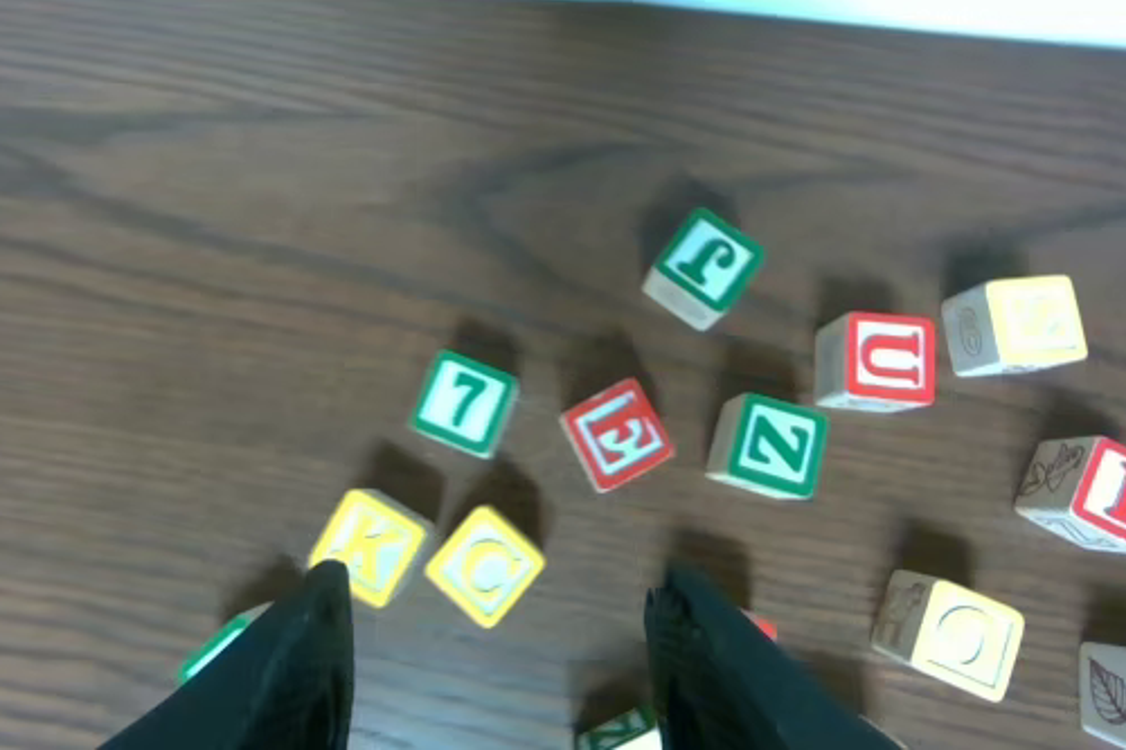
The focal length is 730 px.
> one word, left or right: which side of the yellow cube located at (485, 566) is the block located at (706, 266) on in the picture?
right
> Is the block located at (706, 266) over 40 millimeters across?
no
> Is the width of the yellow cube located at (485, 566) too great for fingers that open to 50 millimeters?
no
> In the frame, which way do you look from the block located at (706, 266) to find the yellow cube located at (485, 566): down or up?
down
